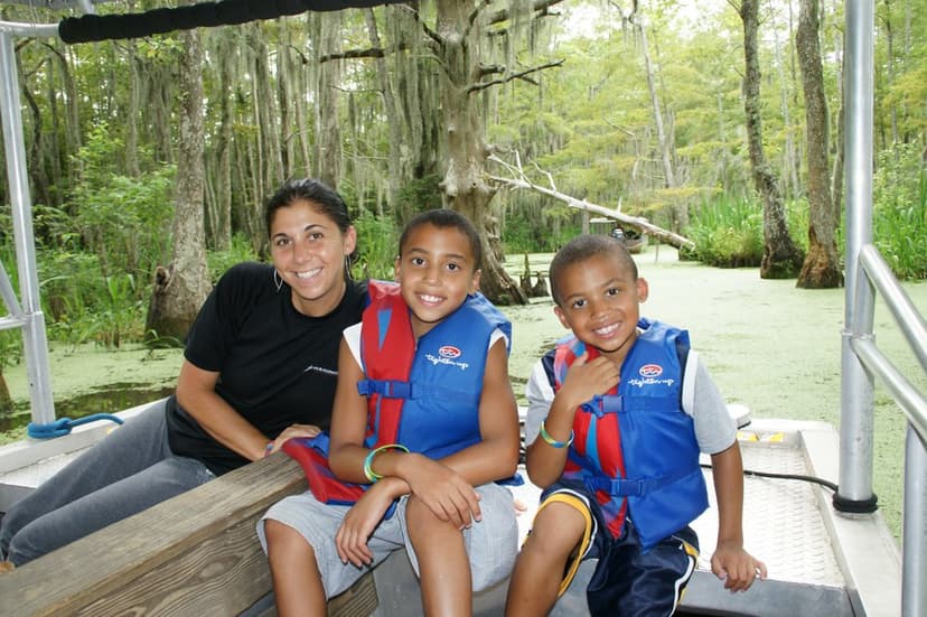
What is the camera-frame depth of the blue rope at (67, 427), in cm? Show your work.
Edge pixels: (26, 433), (121, 418)
True size across the line of sight ≈ 31.4 cm
Size in the image = sqrt((121 - 26)^2 + (433 - 418)^2) = 96 px
Focal length ≈ 700 px
Distance from the camera = focal length * true size / size in the image = 700 * 31.4 / 96 = 229.0 cm
